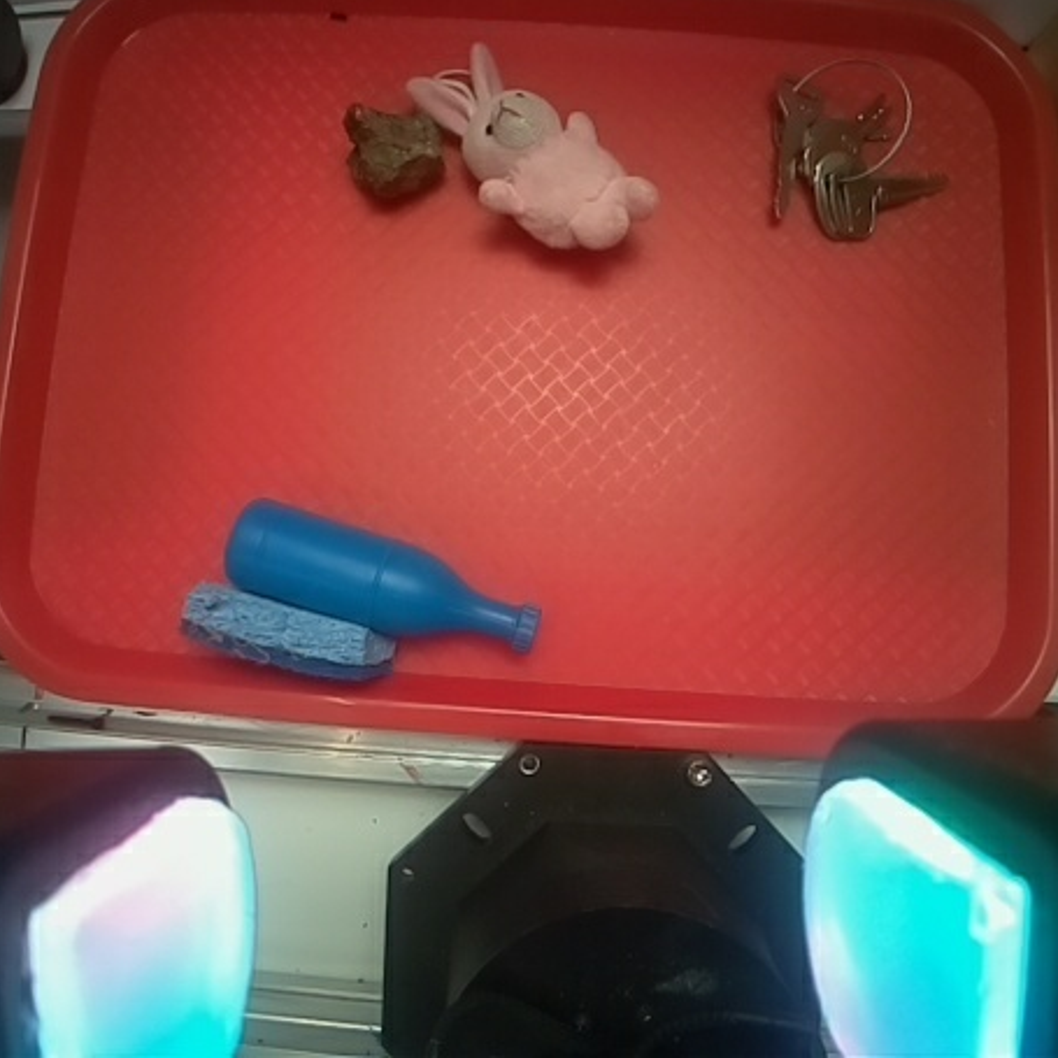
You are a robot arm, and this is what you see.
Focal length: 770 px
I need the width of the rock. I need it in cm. 3.6 centimeters.
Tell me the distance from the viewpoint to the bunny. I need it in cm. 27.1 centimeters.
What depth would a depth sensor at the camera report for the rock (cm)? 27.9 centimeters.
